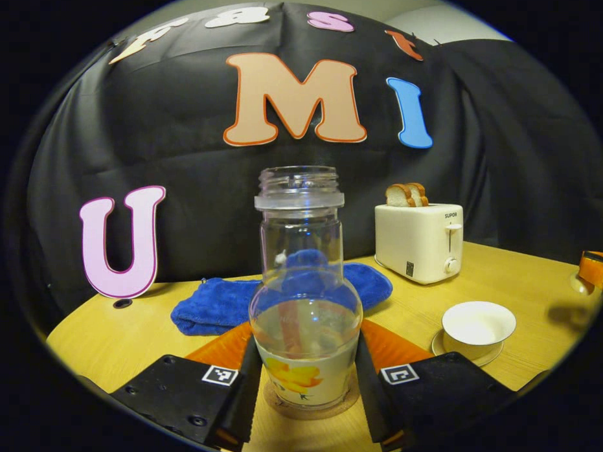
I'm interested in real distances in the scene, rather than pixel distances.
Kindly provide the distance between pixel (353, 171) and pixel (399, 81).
17.2 inches
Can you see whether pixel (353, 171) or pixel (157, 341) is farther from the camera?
pixel (353, 171)
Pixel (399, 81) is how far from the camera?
18.3 inches
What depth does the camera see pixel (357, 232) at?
19.6 inches
